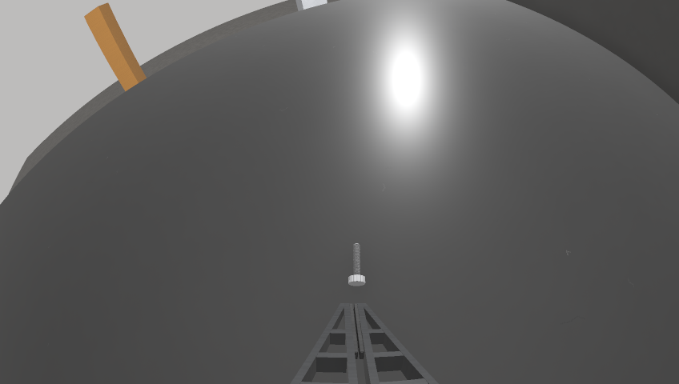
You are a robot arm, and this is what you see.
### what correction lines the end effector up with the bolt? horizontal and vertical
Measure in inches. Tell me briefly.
Shift 0.1 inches to the right and 0.3 inches up.

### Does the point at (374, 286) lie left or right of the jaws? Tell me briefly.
For the point at (374, 286), it's right.

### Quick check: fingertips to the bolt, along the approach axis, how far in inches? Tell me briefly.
Close to 0.7 inches.

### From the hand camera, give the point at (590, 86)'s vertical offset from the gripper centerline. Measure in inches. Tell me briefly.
Nudge it 7.5 inches up.

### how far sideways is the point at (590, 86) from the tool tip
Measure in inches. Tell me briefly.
Roughly 13.4 inches to the right.

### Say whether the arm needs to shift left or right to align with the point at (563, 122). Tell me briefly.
Hmm, right.

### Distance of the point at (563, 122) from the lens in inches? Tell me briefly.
It's 8.2 inches away.

